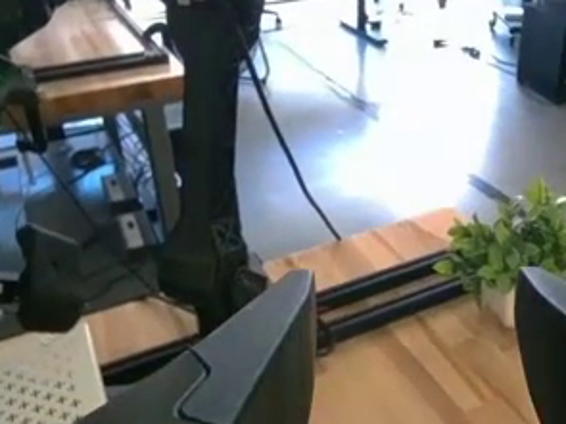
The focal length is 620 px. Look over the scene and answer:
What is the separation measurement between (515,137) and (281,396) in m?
3.299

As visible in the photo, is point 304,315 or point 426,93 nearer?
point 304,315

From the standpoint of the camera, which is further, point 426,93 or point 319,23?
point 319,23

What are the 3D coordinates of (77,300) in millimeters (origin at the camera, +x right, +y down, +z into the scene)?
(-127, 55, 417)

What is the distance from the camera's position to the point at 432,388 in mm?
639

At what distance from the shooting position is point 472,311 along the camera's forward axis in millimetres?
735

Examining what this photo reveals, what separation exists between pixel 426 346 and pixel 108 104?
1118 millimetres

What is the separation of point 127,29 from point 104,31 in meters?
0.065

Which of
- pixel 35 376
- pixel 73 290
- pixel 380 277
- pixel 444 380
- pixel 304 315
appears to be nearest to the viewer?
pixel 304 315

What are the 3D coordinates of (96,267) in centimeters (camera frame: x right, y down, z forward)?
(-61.0, 18.4, 219.6)

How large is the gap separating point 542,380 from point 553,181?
9.427 ft

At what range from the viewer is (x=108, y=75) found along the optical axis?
63.42 inches

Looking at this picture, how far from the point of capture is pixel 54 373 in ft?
1.615

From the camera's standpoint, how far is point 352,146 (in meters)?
3.164

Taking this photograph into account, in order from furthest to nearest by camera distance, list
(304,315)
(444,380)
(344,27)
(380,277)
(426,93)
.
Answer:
(344,27) → (426,93) → (380,277) → (444,380) → (304,315)

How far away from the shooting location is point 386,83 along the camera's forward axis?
3899mm

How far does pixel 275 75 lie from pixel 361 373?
12.051ft

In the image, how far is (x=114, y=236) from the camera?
234.7 cm

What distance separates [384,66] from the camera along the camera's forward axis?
4185 mm

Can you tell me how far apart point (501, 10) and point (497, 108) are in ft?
5.212

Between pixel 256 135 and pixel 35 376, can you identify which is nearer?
pixel 35 376

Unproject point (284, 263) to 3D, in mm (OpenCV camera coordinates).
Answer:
(5, 68, 843)

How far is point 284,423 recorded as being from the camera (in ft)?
0.274
